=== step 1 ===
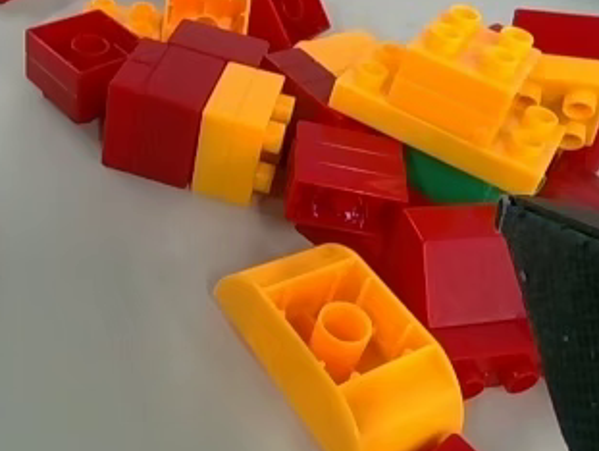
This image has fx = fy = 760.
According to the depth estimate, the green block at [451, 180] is 8.5 inches from the camera.
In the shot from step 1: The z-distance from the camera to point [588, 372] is 3.4 inches.
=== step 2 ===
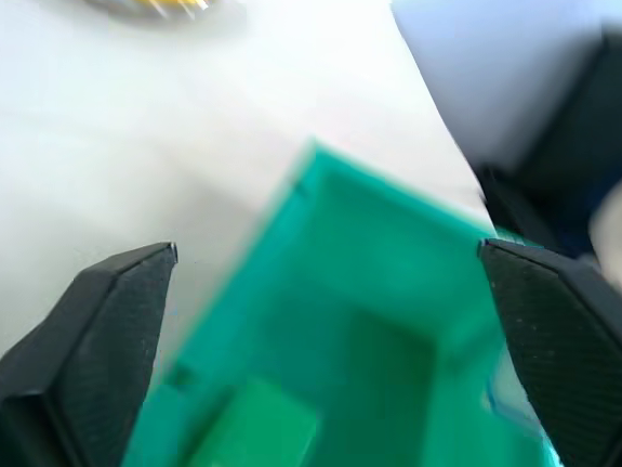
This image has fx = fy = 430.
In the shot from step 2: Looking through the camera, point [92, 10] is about 14.1 inches away.
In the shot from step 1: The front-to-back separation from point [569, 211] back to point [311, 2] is 7.8 inches.
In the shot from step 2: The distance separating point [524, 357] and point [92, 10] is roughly 16.3 inches.
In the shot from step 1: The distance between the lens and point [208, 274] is 8.1 inches.
